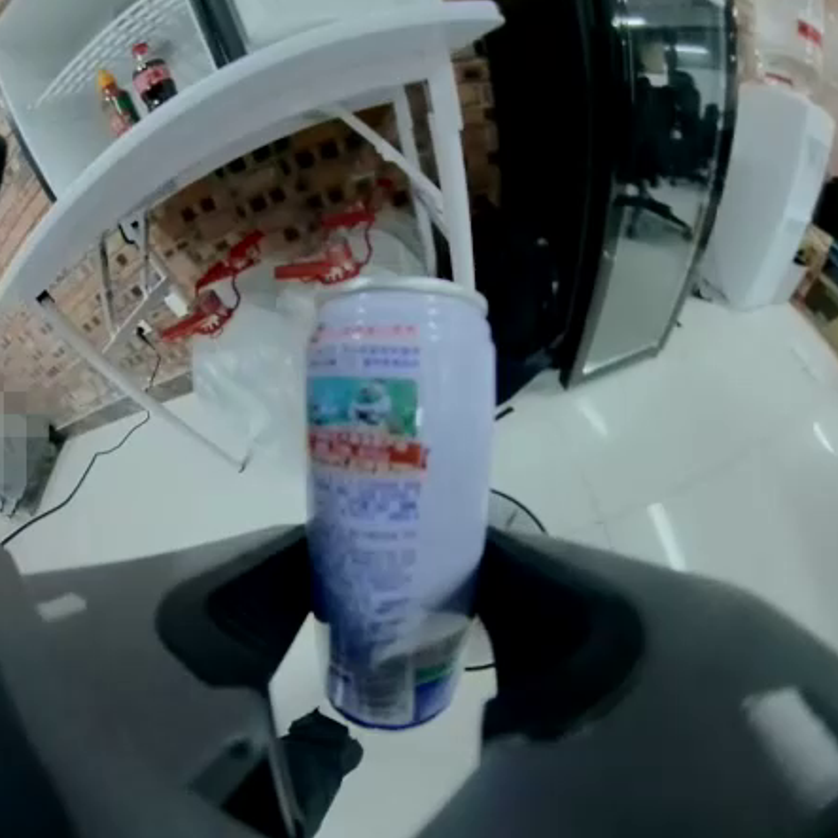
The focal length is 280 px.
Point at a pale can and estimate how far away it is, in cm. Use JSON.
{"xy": [400, 367], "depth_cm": 5.8}
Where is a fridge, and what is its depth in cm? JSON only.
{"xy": [630, 239], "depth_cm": 39.4}
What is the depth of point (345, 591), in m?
0.064
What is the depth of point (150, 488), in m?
0.914
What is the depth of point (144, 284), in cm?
57.4
